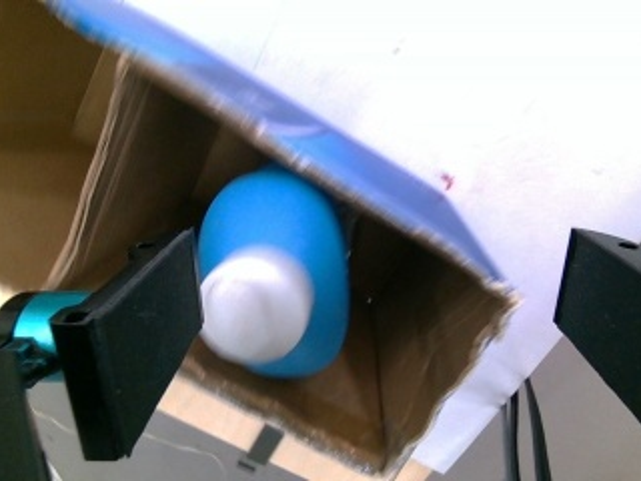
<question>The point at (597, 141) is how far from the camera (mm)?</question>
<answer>284 millimeters</answer>
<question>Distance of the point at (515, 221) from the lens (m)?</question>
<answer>0.306 meters</answer>
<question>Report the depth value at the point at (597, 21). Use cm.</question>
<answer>26.2 centimeters</answer>
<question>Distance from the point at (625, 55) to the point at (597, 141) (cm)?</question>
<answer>5.5 centimeters</answer>
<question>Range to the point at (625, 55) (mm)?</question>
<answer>267 millimeters</answer>
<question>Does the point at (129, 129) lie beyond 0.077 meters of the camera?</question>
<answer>Yes</answer>
